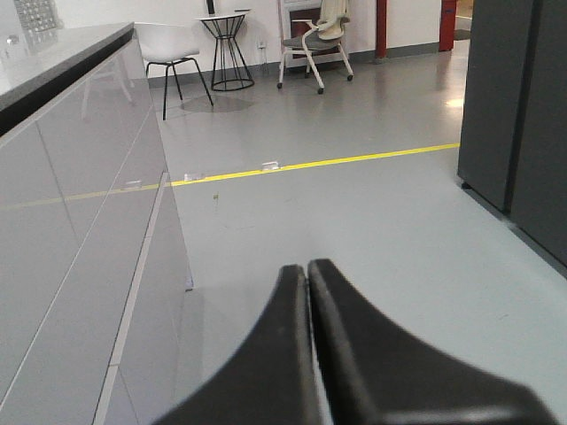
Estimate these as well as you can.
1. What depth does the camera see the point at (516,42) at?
1.55 m
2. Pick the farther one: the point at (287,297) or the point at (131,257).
the point at (131,257)
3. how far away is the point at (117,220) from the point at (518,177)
1.44 m
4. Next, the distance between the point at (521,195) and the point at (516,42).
0.55 m
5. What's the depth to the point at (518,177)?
1.64 m
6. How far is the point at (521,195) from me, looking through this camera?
1.64 m
